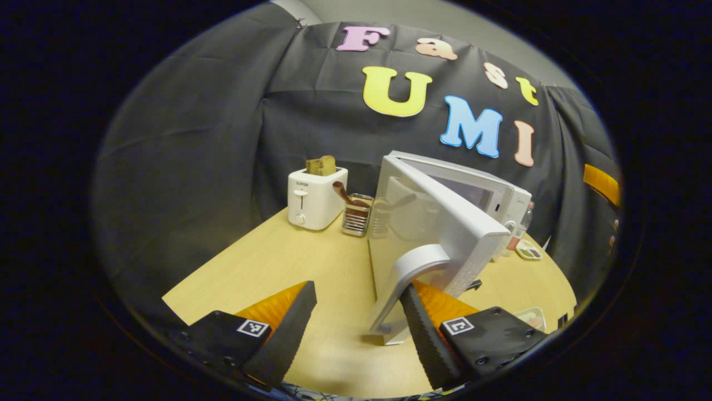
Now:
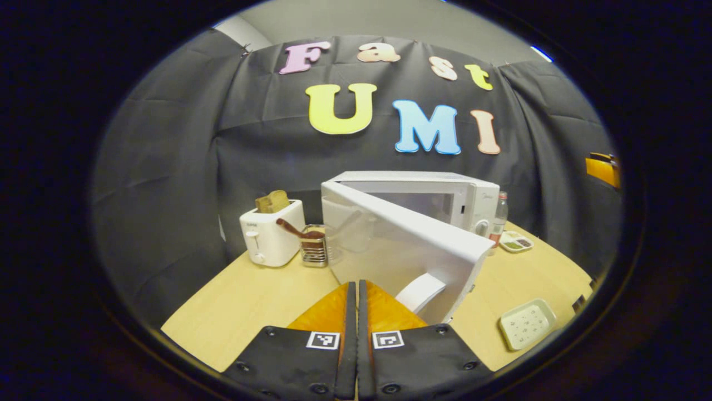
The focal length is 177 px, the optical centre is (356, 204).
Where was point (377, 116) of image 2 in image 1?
[429, 106]
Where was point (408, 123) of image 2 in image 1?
[456, 118]
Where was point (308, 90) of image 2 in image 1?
[365, 69]
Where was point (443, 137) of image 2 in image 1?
[485, 138]
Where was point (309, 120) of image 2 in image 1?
[363, 96]
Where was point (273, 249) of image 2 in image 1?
[317, 212]
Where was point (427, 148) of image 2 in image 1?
[469, 145]
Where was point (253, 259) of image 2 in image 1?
[292, 219]
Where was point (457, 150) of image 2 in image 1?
[495, 154]
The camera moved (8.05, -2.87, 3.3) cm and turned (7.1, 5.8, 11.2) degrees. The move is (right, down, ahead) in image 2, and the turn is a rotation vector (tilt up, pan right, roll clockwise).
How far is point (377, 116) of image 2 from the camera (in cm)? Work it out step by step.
Match in image 1: (429, 106)
Lens distortion: too large to triangulate
Estimated depth ≈ 78.1 cm
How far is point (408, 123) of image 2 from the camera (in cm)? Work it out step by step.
Match in image 1: (456, 118)
Lens distortion: too large to triangulate
Estimated depth ≈ 78.7 cm
